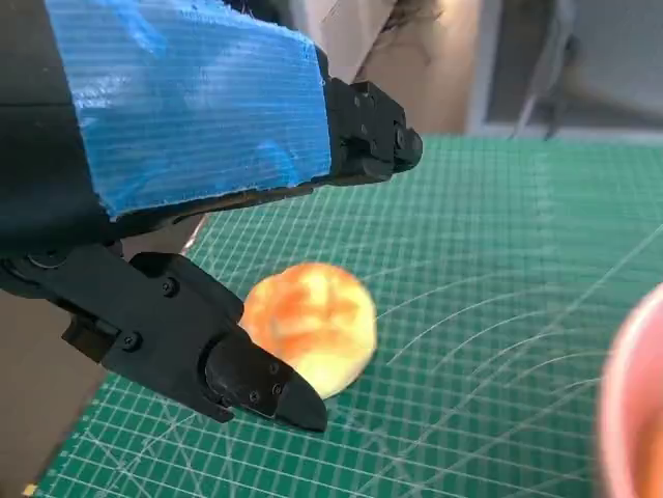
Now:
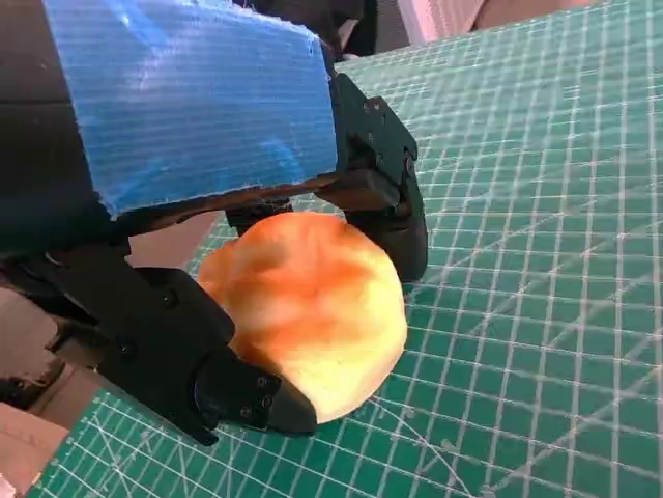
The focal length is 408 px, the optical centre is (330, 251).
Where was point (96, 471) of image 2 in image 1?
[102, 475]
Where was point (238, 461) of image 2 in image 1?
[235, 454]
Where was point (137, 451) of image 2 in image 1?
[140, 456]
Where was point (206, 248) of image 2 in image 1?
hidden
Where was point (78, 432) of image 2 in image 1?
[70, 446]
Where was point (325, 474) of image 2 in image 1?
[302, 455]
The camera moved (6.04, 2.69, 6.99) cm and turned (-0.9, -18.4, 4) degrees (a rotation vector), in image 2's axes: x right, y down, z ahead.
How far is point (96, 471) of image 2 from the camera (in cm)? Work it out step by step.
In image 1: (102, 475)
Lens distortion: small
Without the rotation = (102, 475) rotated by (0.9, 18.4, -4) degrees = (267, 453)
Parallax in x = 267 - 96 = 171 px
Pixels from centre = 267 - 330 = -63 px
Depth = (focal length * move right - pixels from centre * move ahead) / parallax = (408 * 6.04 - (-63) * 6.99) / 171 = (2464.32 - (-440.37)) / 171 = 2904.69 / 171 = 17.0 cm
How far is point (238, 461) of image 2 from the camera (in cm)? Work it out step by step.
In image 1: (235, 454)
Lens distortion: small
Without the rotation = (235, 454) rotated by (0.9, 18.4, -4) degrees = (382, 444)
Parallax in x = 382 - 238 = 144 px
Pixels from centre = 382 - 330 = 52 px
Depth = (focal length * move right - pixels from centre * move ahead) / parallax = (408 * 6.04 - 52 * 6.99) / 144 = (2464.32 - 363.48) / 144 = 2100.84 / 144 = 14.6 cm
